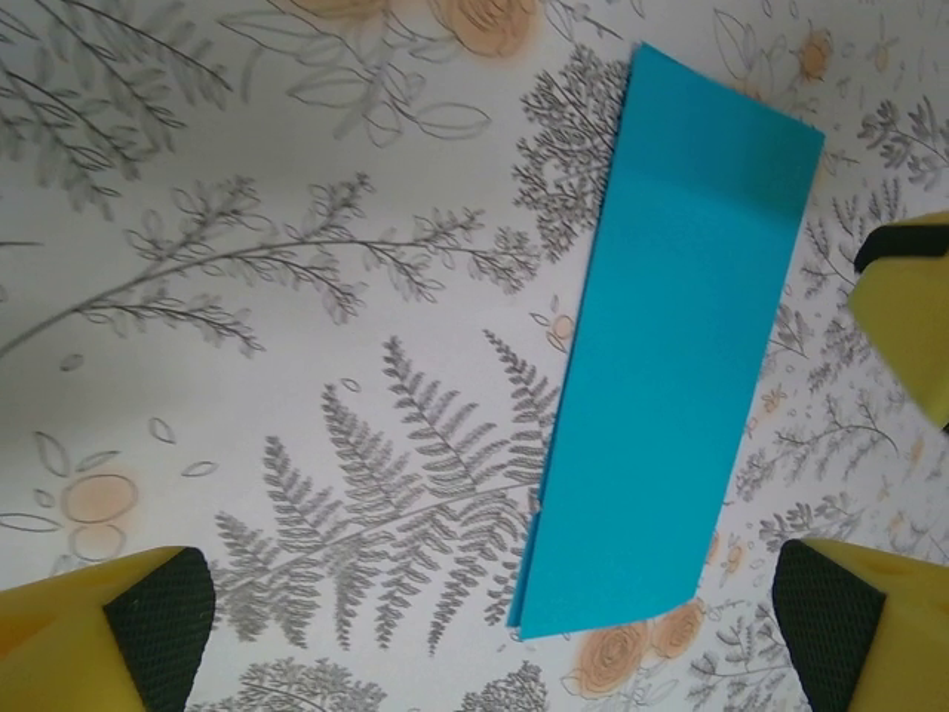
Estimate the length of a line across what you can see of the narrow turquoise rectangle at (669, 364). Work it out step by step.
Physical size ≈ 19.9 cm
Endpoints: (613, 624), (730, 90)
Apparent size = √((730 − 613)² + (624 − 90)²) = 547 px
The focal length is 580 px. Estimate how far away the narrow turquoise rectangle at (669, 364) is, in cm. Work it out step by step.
Depth = focal length × physical size / apparent size = 580 × 19.9 / 547 = 21.1 cm
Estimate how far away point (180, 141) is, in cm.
11.4
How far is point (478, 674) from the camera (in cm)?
19.3
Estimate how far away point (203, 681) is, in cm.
14.2
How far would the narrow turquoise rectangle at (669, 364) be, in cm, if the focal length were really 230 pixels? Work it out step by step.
Depth = focal length × physical size / apparent size = 230 × 19.9 / 547 = 8.4 cm
